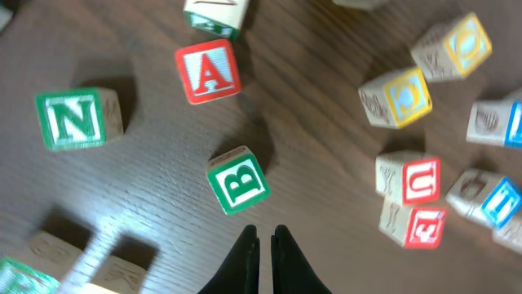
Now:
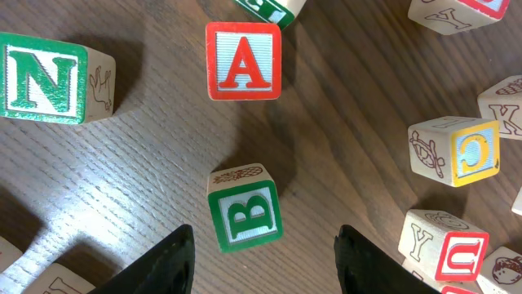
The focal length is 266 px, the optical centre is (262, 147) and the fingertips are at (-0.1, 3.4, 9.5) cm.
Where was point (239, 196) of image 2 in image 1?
[229, 170]
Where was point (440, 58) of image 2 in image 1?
[369, 29]
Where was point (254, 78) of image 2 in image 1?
[219, 81]
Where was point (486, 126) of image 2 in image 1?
[411, 73]
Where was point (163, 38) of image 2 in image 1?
[147, 68]
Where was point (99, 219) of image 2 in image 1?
[132, 215]
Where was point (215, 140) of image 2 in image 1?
[205, 135]
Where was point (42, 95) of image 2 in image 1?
[75, 130]
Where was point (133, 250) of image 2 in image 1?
[162, 233]
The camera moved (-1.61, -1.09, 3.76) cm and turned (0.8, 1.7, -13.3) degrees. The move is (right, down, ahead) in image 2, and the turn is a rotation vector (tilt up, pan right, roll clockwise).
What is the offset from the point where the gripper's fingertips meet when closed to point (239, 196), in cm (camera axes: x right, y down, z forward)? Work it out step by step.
In image 1: (229, 170)
Lens distortion: small
With the camera's turn undone = (229, 170) rotated by (-0.8, -1.7, 13.3) degrees = (216, 165)
Parallax in y = 165 - 196 = -31 px
Pixels from centre = 165 - 147 = 18 px
Depth = (focal length * move down - pixels from centre * move ahead) / parallax = (266 * (-1.09) - 18 * 3.76) / (-31) = (-289.94 - 67.68) / (-31) = -357.62 / (-31) = 11.5 cm
Right of the camera = (x - centre x) * depth / focal length = (239 - 262) * 11.5 / 266 = -1.0 cm
Down from the camera = (y - centre y) * depth / focal length = (196 - 147) * 11.5 / 266 = 2.1 cm
From the fingertips = (right, down, depth) - fingertips = (-1.0, 2.1, 11.5) - (-0.1, 3.4, 9.5) = (-0.9, -1.3, 2.0) cm
If I closed now, would that point be between the fingertips? no
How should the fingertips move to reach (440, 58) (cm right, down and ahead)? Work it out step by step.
In image 1: (369, 29)
Lens distortion: small
With the camera's turn undone = (369, 29) rotated by (-0.8, -1.7, 13.3) degrees = (383, 61)
Parallax in x = 383 - 440 = -57 px
Pixels from centre = 383 - 262 = 121 px
Depth = (focal length * move right - pixels from centre * move ahead) / parallax = (266 * (-1.61) - 121 * 3.76) / (-57) = (-428.26 - 454.96) / (-57) = -883.22 / (-57) = 15.5 cm
Right of the camera = (x - centre x) * depth / focal length = (440 - 262) * 15.5 / 266 = 10.4 cm
Down from the camera = (y - centre y) * depth / focal length = (58 - 147) * 15.5 / 266 = -5.2 cm
From the fingertips = (right, down, depth) - fingertips = (10.4, -5.2, 15.5) - (-0.1, 3.4, 9.5) = (10.5, -8.6, 6.0) cm
If I closed now, would that point be between the fingertips? no
